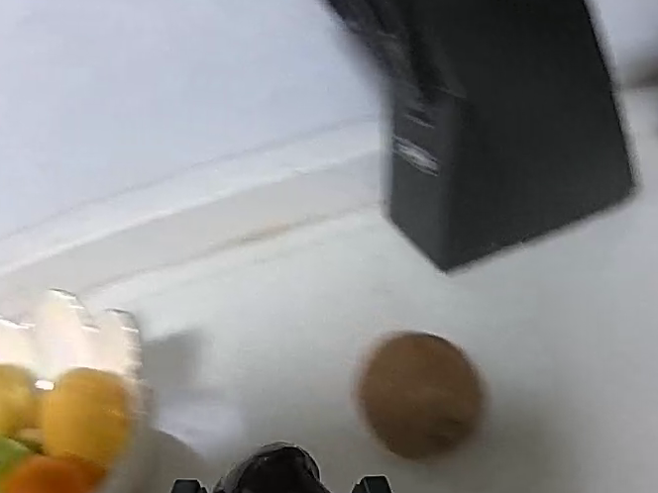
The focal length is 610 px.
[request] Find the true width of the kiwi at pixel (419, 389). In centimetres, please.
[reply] Approx. 5.3 centimetres
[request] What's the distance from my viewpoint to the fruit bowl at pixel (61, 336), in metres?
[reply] Approx. 0.342 metres
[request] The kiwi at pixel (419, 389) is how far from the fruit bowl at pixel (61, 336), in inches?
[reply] Approx. 8.1 inches
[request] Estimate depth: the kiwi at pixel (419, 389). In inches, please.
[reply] Approx. 10.0 inches
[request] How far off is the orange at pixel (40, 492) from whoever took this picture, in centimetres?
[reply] Approx. 24.2 centimetres
